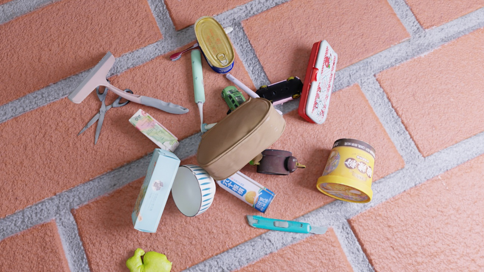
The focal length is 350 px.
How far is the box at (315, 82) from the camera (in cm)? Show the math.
Edges: (326, 41), (310, 122)
True size across the line of sight ≈ 20.2 cm
Size in the image = sqrt((326 - 310)^2 + (122 - 41)^2) = 83 px
Depth = focal length * true size / size in the image = 350 * 20.2 / 83 = 85.2 cm
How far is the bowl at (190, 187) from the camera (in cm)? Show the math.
Edges: (192, 164), (192, 216)
True size across the line of sight ≈ 11.9 cm
Size in the image = 216 - 164 = 52 px
Depth = focal length * true size / size in the image = 350 * 11.9 / 52 = 80.1 cm
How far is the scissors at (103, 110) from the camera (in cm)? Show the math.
Edges: (78, 134), (131, 90)
True size across the line of sight ≈ 17.8 cm
Size in the image = sqrt((131 - 78)^2 + (134 - 90)^2) = 69 px
Depth = focal length * true size / size in the image = 350 * 17.8 / 69 = 90.3 cm
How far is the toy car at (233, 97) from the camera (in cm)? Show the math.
Edges: (226, 87), (238, 106)
True size across the line of sight ≈ 5.7 cm
Size in the image = sqrt((238 - 226)^2 + (106 - 87)^2) = 22 px
Depth = focal length * true size / size in the image = 350 * 5.7 / 22 = 90.7 cm
